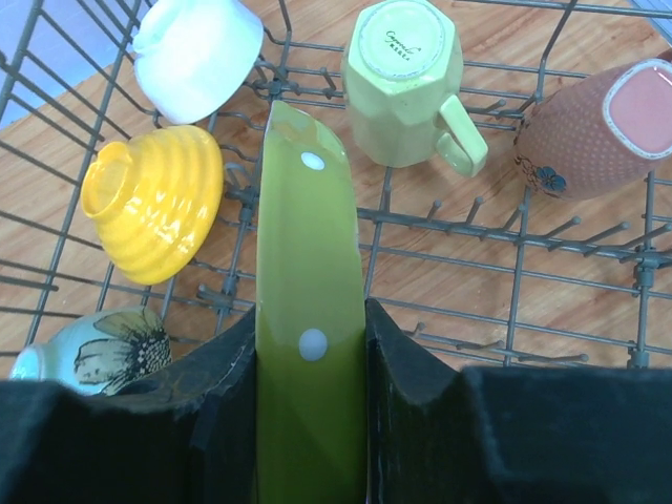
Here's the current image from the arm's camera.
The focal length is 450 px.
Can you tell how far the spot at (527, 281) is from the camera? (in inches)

14.5in.

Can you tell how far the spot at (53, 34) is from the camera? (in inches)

16.4in.

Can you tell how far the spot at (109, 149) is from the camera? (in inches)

12.3in.

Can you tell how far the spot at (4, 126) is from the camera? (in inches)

18.2in.

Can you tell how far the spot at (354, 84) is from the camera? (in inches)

10.7in.

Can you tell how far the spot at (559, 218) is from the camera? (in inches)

14.8in.

